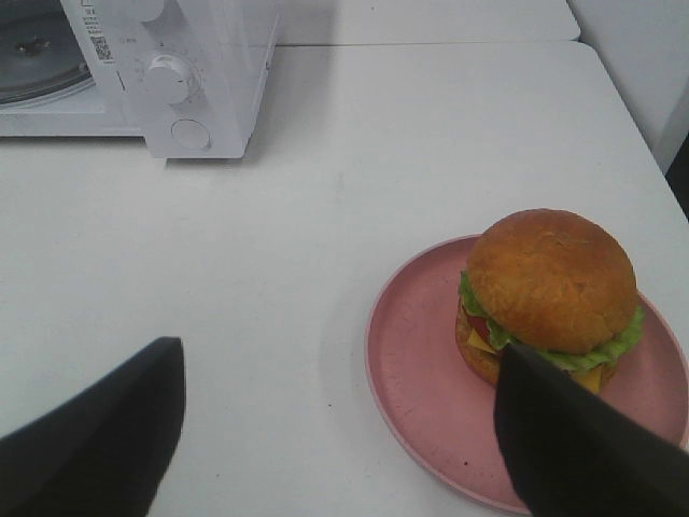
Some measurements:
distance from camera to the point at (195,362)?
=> 40 centimeters
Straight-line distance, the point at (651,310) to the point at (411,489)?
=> 20 centimeters
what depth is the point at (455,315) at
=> 40 centimeters
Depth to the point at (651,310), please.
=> 37 centimeters
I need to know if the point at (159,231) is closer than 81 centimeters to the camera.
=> yes
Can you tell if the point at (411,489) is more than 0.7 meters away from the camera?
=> no
